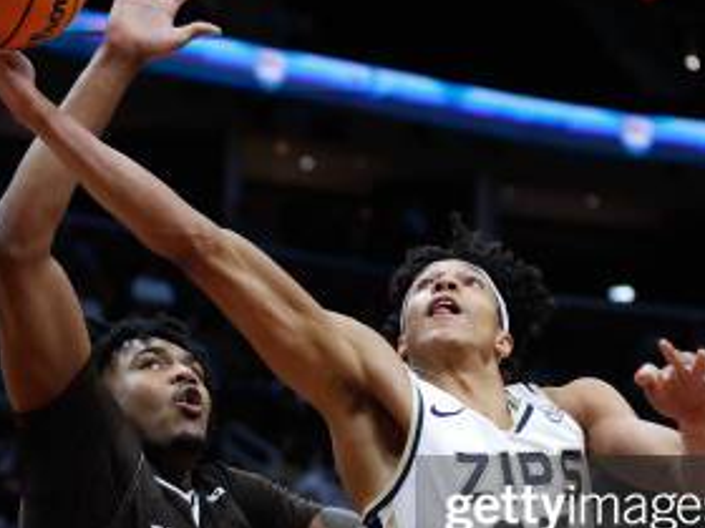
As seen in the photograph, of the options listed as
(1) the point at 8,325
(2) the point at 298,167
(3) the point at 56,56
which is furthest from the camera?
(2) the point at 298,167

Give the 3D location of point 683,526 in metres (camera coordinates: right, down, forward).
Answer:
(0.83, 0.66, 5.78)

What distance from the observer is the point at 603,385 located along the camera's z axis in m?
5.64

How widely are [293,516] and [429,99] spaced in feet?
70.8

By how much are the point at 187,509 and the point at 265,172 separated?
24822 mm

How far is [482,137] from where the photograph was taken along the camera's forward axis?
29.7m

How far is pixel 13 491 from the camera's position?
17.8m

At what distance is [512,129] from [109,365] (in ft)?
73.4

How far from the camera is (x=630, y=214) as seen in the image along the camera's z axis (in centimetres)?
3163

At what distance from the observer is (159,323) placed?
18.4 feet

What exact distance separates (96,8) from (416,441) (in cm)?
1867

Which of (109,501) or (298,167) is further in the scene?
(298,167)

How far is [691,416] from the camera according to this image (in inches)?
210

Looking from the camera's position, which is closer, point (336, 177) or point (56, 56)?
point (56, 56)

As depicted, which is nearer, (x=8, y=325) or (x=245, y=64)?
(x=8, y=325)

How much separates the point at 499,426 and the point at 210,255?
0.81m

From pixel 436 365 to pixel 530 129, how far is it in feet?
73.8

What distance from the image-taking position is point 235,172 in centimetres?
2879

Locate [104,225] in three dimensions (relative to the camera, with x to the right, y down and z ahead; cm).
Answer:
(-270, -43, 2496)

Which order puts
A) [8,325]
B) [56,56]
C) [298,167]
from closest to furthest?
[8,325], [56,56], [298,167]

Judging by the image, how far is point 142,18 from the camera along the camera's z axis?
5.12 m

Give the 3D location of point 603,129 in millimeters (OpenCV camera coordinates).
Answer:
(2997, -1609, 27735)

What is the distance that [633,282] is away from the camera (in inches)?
1200
